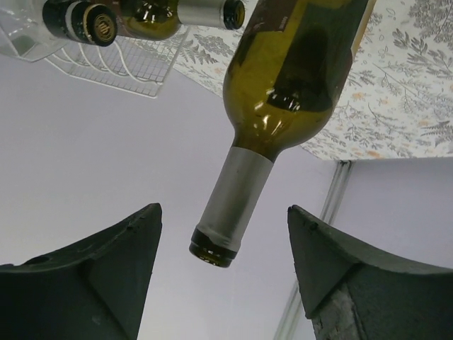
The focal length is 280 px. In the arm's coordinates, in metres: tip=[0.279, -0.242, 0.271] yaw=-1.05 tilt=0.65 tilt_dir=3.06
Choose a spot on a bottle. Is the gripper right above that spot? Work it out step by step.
Bottle: at (288, 70)
Spot straight below the gripper: (260, 126)
Offset right in the picture ≈ 0.002 m
Offset up in the picture ≈ 0.013 m
Picture right, in the arm's axes = (cos(yaw), sin(yaw)) = (cos(-1.05), sin(-1.05)) = (0.498, -0.867)
Picture up, in the arm's axes = (-sin(yaw), cos(yaw)) = (0.867, 0.498)
Move = offset right × picture right + offset up × picture up = 0.002 × (0.498, -0.867) + 0.013 × (0.867, 0.498) = (0.012, 0.005) m
New position = tip + move = (0.279, -0.242) + (0.012, 0.005) = (0.291, -0.237) m
Length of the move = √(0.012² + 0.005²) = 0.013 m
Lined up (within 0.02 m)? 0.013 < 0.02, so yes
